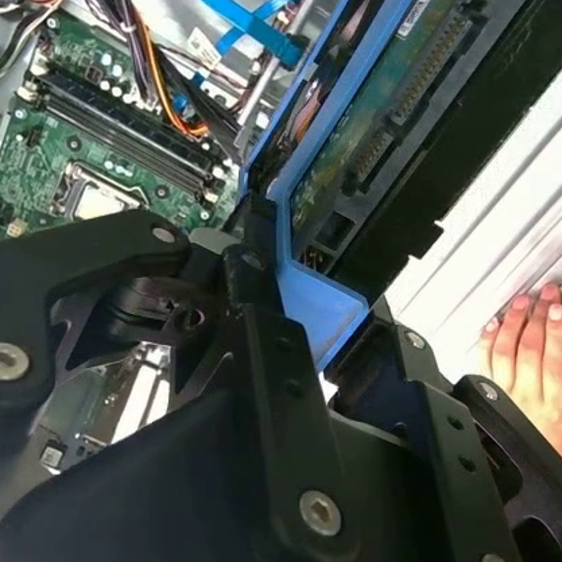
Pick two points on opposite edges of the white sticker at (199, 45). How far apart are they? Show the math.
Physical span ≈ 2.5 cm
Endpoints: (189, 35), (217, 63)
Apparent span = √((217 − 189)² + (63 − 35)²) = 40 px
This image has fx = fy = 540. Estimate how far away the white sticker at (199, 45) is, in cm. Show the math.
Distance = focal length × physical span / apparent span = 540 × 2.5 / 40 = 33.8 cm
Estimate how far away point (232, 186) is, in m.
0.420
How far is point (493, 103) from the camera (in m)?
0.109
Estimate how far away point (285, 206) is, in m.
0.152
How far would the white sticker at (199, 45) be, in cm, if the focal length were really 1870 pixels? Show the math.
Distance = focal length × physical span / apparent span = 1870 × 2.5 / 40 = 116.9 cm
